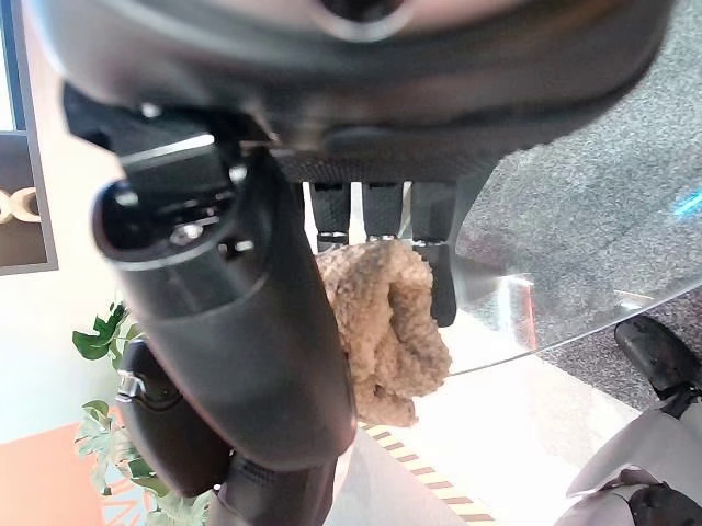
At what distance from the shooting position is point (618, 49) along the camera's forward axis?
0.043 meters

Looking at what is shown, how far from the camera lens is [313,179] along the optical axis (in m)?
0.093

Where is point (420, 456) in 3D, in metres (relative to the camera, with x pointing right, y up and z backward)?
(0.211, -0.550, -0.994)

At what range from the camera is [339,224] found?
13.0 cm

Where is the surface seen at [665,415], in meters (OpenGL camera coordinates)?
(0.386, -0.176, -0.403)

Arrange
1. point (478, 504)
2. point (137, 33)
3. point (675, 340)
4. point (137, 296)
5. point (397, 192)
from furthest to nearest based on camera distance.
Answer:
point (478, 504), point (675, 340), point (397, 192), point (137, 296), point (137, 33)

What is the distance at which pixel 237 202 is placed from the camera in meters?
0.063

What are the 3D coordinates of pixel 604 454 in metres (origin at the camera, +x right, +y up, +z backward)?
(0.284, -0.203, -0.370)

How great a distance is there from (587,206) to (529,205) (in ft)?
0.332

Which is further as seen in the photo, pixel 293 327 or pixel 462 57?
pixel 293 327

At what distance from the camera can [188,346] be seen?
72 millimetres

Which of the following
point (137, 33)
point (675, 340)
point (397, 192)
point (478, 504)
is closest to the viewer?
point (137, 33)

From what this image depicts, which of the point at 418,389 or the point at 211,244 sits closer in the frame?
the point at 211,244

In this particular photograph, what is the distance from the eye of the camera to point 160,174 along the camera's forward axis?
0.060 meters

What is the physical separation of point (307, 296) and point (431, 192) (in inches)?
2.16

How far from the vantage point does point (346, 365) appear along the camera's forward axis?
0.095 m

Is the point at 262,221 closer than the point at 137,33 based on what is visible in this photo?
No

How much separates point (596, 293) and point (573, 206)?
160 mm

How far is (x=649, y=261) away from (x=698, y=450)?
0.297m

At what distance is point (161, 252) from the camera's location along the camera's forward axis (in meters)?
0.061

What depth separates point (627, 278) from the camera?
555 millimetres

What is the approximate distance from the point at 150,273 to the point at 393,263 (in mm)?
70
